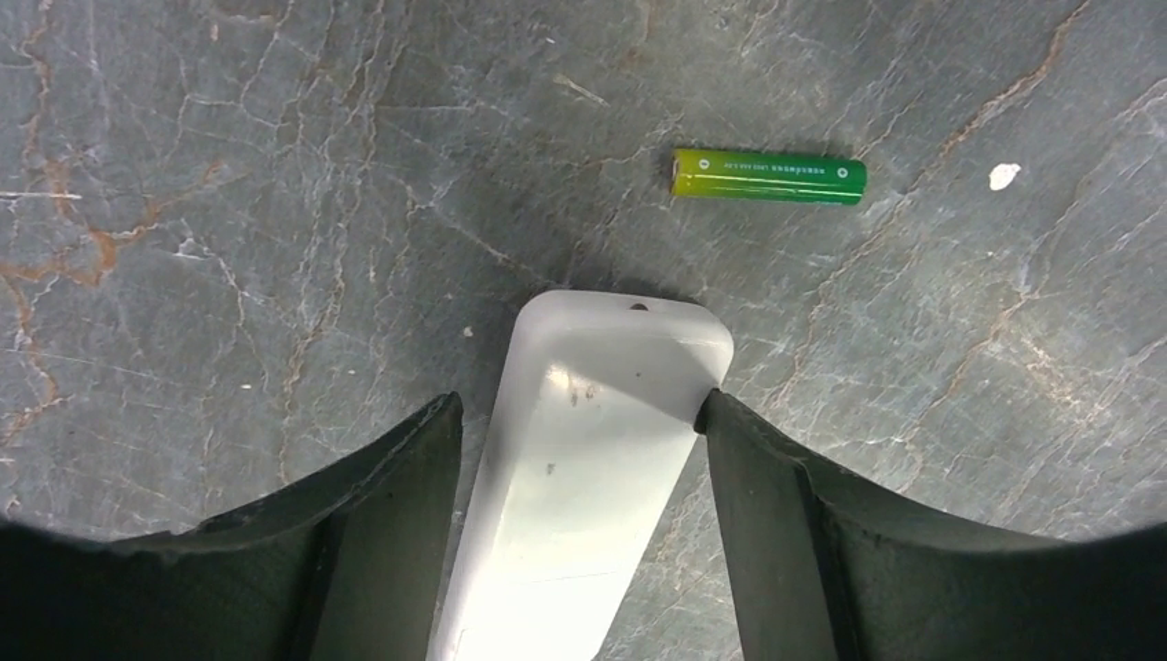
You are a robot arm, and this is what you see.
How much length does the green battery have? Use centimeters.
Around 4.3 centimetres.
the depth at the green battery? Use centimeters.
Around 12.8 centimetres.
